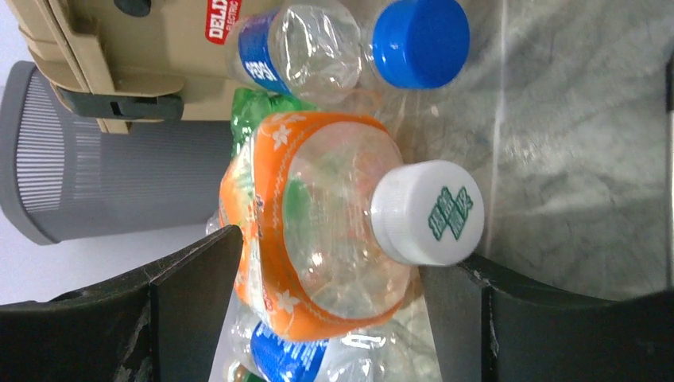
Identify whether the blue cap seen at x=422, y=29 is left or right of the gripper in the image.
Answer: right
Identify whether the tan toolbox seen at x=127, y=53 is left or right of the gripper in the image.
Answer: left
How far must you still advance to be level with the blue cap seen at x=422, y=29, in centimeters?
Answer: 2.5 cm
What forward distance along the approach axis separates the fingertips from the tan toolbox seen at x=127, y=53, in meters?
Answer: 0.200 m
